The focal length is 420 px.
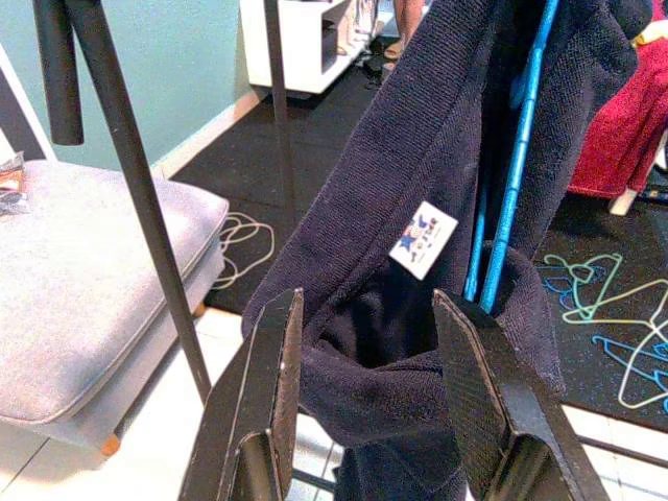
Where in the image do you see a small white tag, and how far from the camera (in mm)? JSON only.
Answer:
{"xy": [423, 238], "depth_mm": 142}

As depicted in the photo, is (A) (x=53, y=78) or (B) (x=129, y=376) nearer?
(A) (x=53, y=78)

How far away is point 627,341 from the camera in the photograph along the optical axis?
1.07 m

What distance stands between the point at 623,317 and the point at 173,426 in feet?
3.83

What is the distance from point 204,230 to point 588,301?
1.05m

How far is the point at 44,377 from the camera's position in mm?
595

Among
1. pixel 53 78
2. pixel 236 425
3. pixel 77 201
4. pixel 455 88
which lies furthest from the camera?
pixel 77 201

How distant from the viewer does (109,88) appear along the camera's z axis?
0.26 m

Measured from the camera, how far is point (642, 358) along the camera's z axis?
1.03 meters

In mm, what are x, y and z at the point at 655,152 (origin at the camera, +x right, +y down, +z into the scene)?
(842, -237, 1093)

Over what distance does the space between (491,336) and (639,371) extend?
1.20 meters

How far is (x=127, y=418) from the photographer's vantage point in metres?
0.90

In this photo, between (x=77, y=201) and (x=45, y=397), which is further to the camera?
(x=77, y=201)

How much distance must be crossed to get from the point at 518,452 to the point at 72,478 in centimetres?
101.6

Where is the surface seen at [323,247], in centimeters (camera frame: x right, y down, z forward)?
(-0.4, 0.1, 14.1)

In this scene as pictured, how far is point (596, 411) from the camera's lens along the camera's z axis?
0.93m

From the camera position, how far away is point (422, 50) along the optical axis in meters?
0.12

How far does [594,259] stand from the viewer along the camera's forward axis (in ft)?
4.29
